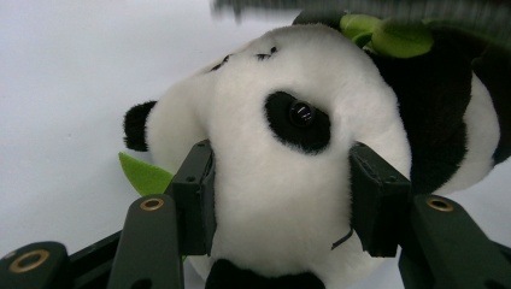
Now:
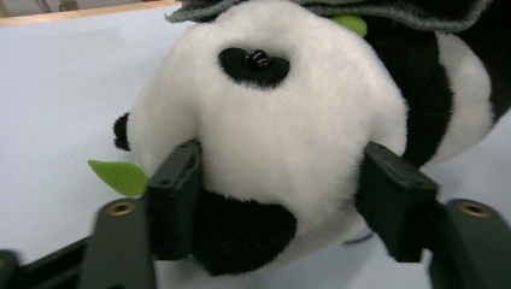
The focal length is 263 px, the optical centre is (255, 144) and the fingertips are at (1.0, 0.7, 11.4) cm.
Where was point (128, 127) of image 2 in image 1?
[147, 126]
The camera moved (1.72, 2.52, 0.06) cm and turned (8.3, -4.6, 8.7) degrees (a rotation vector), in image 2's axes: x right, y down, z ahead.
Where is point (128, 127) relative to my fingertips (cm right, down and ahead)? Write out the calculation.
Same point in image 1: (147, 126)
Lens distortion: small
With the camera's turn undone = (147, 126) rotated by (-8.3, 4.6, -8.7) degrees = (172, 179)
Disparity in y = 179 - 127 = 52 px
Pixels from centre = 179 - 144 = 35 px
Depth = (focal length * move down - pixels from centre * move ahead) / disparity = (263 * 2.52 - 35 * 0.06) / 52 = (662.76 - 2.1) / 52 = 660.66 / 52 = 12.7 cm
Right of the camera = (x - centre x) * depth / focal length = (128 - 255) * 12.7 / 263 = -6.1 cm
Down from the camera = (y - centre y) * depth / focal length = (127 - 144) * 12.7 / 263 = -0.8 cm
Offset = (right, down, depth) - fingertips = (-6.1, -0.8, 12.7) - (1.0, 0.7, 11.4) = (-7.1, -1.5, 1.3) cm
Between the fingers? no
